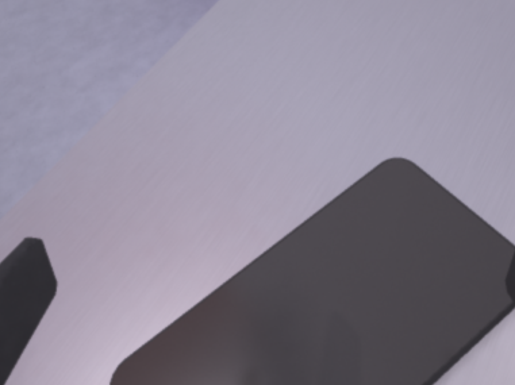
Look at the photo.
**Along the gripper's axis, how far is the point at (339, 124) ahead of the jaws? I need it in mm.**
126 mm

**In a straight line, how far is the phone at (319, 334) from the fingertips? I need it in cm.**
7.5 cm

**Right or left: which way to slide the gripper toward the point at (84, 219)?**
left

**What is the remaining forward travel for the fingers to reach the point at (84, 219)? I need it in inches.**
4.0 in

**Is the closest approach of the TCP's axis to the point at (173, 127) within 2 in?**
no

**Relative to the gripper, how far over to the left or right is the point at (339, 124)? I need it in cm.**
right 3.2 cm

